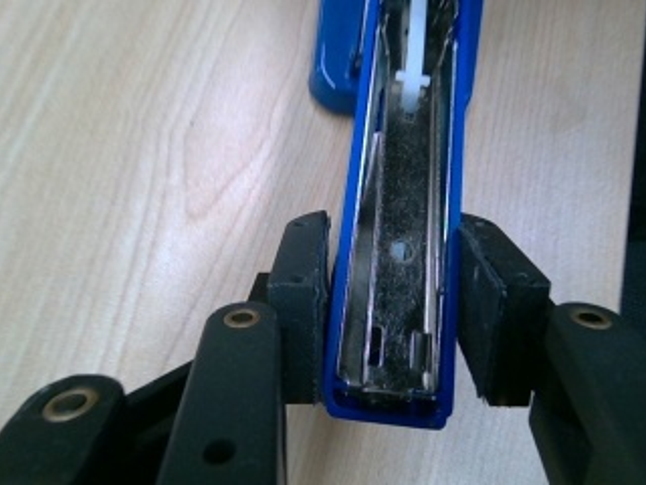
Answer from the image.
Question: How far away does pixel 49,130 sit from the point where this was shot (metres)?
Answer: Close to 0.128 metres.

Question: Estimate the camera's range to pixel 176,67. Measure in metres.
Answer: The depth is 0.135 metres.

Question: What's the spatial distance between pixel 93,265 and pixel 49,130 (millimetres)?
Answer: Estimated: 42 millimetres.

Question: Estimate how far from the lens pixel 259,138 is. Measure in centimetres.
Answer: 13.1 centimetres or so.

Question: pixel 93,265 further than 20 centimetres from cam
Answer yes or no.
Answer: no

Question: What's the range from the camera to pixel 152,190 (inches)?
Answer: About 4.9 inches.

